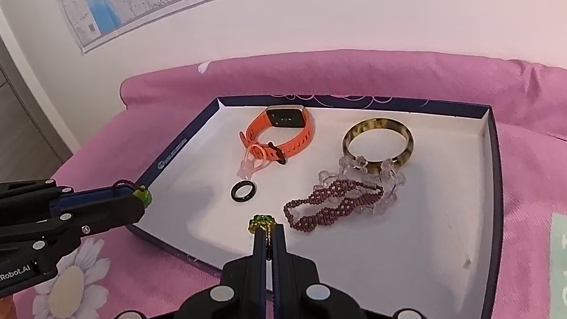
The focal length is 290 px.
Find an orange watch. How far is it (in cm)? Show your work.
Position in the image: (289, 116)
Edge pixels: (253, 155), (307, 110)
Span in the image = √((307 − 253)² + (155 − 110)²) = 70 px
Actual span ≈ 6.7 cm
Distance = focal length × actual span ÷ span in the image = 290 × 6.7 ÷ 70 = 27.8 cm
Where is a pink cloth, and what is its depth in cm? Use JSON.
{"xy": [121, 150], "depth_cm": 41.1}
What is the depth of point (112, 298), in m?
0.211
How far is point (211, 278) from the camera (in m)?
0.202
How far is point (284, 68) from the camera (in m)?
0.354
